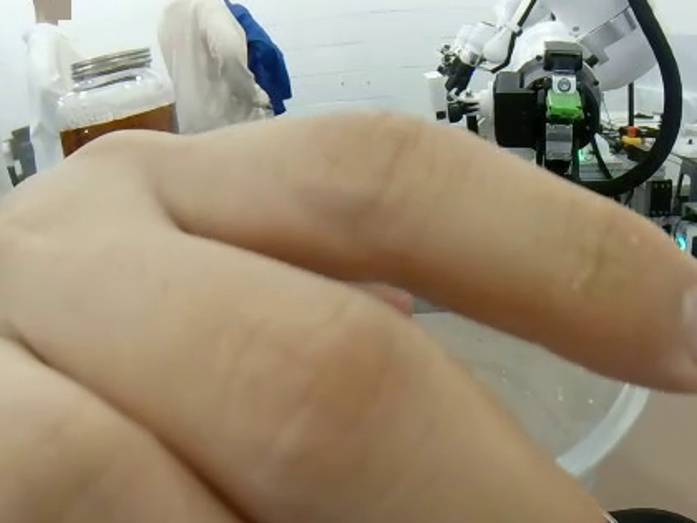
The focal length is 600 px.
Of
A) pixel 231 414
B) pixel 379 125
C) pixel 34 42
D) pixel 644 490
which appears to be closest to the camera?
pixel 231 414

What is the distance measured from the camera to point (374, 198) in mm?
70

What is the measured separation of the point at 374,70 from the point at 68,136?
10.756ft

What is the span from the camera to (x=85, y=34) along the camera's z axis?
12.211 feet

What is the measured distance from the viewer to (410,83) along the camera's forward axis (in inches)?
148.38

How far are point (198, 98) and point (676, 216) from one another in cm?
202.0

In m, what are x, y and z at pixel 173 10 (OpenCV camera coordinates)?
(-0.632, -0.903, 1.969)

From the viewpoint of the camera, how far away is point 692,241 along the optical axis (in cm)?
229.0

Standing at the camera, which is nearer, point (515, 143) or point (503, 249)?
point (503, 249)

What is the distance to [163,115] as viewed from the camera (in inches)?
28.64

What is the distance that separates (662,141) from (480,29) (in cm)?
188.7

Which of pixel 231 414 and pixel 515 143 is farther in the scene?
pixel 515 143

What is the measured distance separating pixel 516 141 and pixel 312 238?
452 mm

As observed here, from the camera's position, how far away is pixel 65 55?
182.3cm

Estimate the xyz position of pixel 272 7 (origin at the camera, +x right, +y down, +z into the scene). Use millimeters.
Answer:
(-505, -1637, 3623)

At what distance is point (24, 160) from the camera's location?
3223mm

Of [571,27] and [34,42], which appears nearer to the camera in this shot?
[571,27]

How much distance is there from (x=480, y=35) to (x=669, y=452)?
2040 millimetres

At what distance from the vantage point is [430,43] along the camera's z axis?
143.68 inches

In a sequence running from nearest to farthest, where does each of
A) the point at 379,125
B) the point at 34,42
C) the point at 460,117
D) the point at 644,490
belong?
the point at 379,125, the point at 644,490, the point at 460,117, the point at 34,42

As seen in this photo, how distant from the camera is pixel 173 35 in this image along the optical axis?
1998 millimetres

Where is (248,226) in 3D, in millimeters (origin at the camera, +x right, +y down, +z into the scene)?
(-13, -5, 75)
